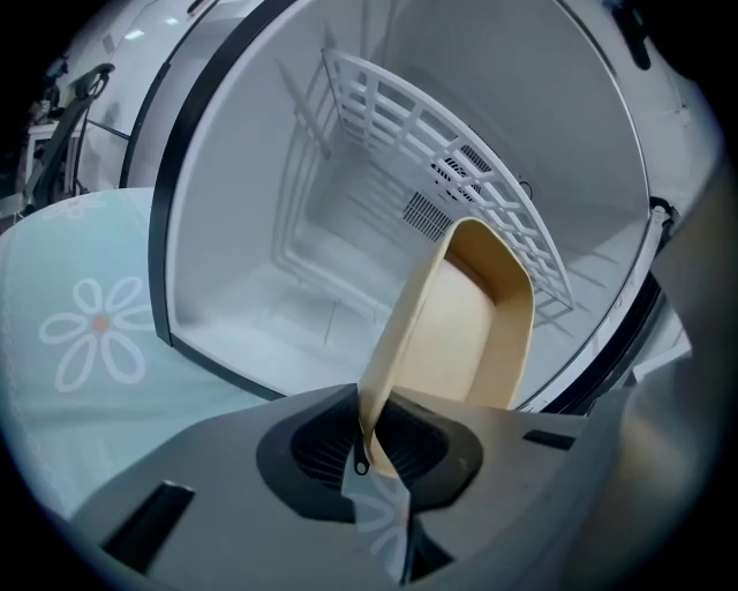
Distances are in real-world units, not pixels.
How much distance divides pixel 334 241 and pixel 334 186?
0.082m

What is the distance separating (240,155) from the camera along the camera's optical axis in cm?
7.1

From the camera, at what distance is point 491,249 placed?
0.436 feet

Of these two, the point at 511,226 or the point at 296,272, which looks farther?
the point at 296,272

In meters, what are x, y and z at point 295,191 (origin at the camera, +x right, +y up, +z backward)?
(-0.083, 0.118, -0.171)

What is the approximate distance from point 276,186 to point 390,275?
0.699 feet

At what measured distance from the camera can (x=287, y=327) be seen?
16.4 centimetres

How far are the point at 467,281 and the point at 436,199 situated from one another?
162 mm

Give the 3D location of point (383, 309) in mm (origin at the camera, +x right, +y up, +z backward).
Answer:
(26, -27, -318)

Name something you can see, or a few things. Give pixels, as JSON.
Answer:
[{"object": "white wire shelf", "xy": [486, 186]}]

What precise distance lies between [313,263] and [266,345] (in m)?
0.167

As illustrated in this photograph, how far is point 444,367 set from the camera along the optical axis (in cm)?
13.1

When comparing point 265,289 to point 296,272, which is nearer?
point 265,289

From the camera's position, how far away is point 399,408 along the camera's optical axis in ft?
0.244

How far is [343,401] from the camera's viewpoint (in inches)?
3.24

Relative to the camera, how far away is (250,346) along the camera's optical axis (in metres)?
0.124

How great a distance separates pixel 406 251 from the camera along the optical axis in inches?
10.92

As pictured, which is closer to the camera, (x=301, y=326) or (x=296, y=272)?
(x=301, y=326)
